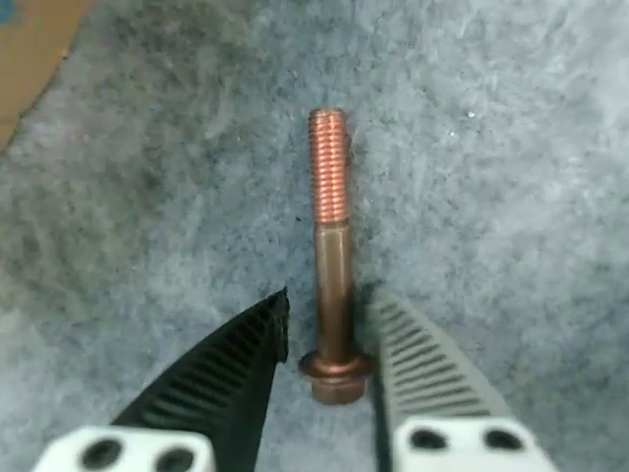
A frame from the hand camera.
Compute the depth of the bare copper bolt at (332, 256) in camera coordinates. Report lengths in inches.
4.5 in.
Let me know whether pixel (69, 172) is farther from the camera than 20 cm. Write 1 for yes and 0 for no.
0
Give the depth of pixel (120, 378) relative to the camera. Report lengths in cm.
14.1 cm.
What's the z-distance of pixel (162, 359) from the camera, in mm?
137 mm.
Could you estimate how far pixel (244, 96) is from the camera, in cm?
11.7 cm.
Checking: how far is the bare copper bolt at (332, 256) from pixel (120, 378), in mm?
81 mm.
